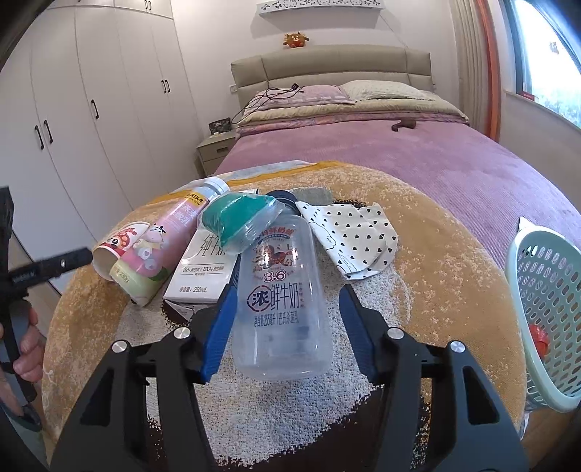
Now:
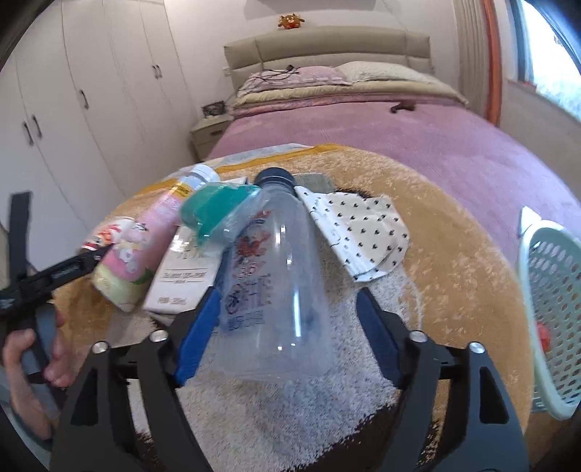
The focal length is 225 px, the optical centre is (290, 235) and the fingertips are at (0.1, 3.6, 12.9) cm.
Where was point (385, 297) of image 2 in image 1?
[377, 292]
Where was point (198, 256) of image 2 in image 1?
[216, 254]
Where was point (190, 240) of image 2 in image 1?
[207, 241]
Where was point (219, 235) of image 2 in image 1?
[241, 238]
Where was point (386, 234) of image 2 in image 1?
[376, 237]
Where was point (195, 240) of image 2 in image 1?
[215, 241]
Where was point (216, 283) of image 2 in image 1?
[232, 274]
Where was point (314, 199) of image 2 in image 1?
[313, 212]
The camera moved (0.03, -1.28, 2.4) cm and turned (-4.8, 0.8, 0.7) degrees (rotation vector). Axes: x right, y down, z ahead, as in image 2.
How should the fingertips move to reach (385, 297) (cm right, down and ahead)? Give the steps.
Match in image 1: (377, 292)
Lens distortion: small
Corrected for the turn = (377, 292) rotated by (4.8, -0.8, -0.7) degrees = (373, 271)
Disparity in y = 271 - 297 = -26 px
Pixels from centre = 271 - 235 = 36 px
Depth = (focal length * move down - pixels from centre * move ahead) / disparity = (225 * (-1.28) - 36 * 2.4) / (-26) = (-288 - 86.4) / (-26) = -374.4 / (-26) = 14.4 cm
Right of the camera ≈ 6.7 cm
Down from the camera ≈ 4.4 cm
From the fingertips = (right, down, depth) - fingertips = (6.7, 4.4, 14.4) - (0.1, 3.6, 12.9) = (6.6, 0.8, 1.5) cm
If I closed now, would that point be between the fingertips? no
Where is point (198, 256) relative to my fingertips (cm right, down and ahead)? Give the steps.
Match in image 1: (216, 254)
Lens distortion: small
Corrected for the turn = (216, 254) rotated by (4.8, -0.8, -0.7) degrees = (213, 236)
Disparity in y = 236 - 256 = -20 px
Pixels from centre = 236 - 235 = 1 px
Depth = (focal length * move down - pixels from centre * move ahead) / disparity = (225 * (-1.28) - 1 * 2.4) / (-20) = (-288 - 2.4) / (-20) = -290.4 / (-20) = 14.5 cm
Right of the camera ≈ -6.3 cm
Down from the camera ≈ 1.4 cm
From the fingertips = (right, down, depth) - fingertips = (-6.3, 1.4, 14.5) - (0.1, 3.6, 12.9) = (-6.4, -2.2, 1.6) cm
If I closed now, would that point be between the fingertips? no
